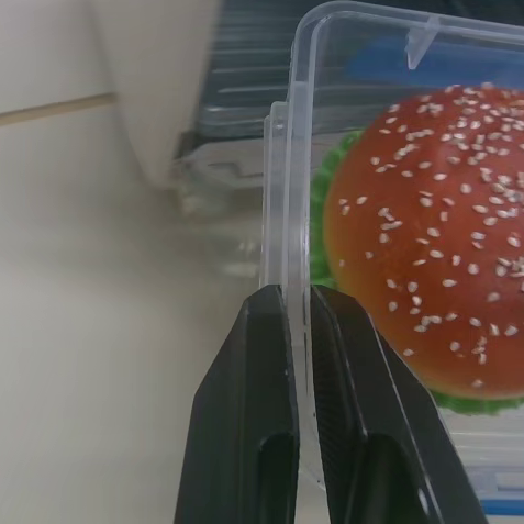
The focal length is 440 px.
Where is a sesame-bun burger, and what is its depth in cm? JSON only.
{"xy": [470, 226], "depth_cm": 11.7}
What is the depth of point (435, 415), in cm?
6.2
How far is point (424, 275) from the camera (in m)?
0.113
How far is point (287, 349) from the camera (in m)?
0.070
